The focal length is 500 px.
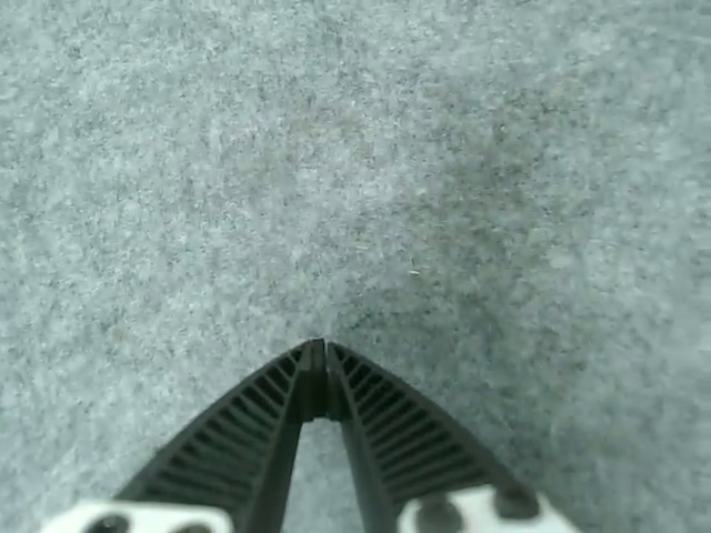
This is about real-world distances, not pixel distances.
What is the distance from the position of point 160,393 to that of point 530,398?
4.49 inches

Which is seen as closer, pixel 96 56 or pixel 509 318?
pixel 509 318

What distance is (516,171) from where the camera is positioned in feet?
0.543

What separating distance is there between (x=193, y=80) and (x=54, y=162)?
61mm

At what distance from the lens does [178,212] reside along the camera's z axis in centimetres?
17.8

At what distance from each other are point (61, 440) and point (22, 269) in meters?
0.063

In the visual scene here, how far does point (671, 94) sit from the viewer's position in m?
0.166

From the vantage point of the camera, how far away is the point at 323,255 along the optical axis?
6.54 inches

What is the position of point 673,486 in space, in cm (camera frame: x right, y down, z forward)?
(8.7, 5.9, 13.6)

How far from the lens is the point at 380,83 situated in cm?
18.2

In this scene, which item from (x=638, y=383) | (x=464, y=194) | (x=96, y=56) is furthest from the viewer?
(x=96, y=56)

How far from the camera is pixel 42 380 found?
16.8 centimetres

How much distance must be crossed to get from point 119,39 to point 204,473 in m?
0.188

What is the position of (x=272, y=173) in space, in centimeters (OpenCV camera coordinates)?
(-2.8, -3.3, 17.7)

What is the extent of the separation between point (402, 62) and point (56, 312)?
15.1 cm

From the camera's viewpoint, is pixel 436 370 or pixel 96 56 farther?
pixel 96 56

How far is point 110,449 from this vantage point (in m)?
0.158

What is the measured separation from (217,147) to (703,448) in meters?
0.179

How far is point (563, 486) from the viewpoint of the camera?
0.455 ft

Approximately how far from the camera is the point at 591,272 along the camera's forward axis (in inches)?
6.04

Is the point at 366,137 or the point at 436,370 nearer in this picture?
the point at 436,370

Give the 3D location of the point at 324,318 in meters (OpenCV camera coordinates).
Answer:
(-0.009, 0.016, 0.161)

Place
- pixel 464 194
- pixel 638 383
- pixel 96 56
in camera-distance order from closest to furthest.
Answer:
pixel 638 383 → pixel 464 194 → pixel 96 56
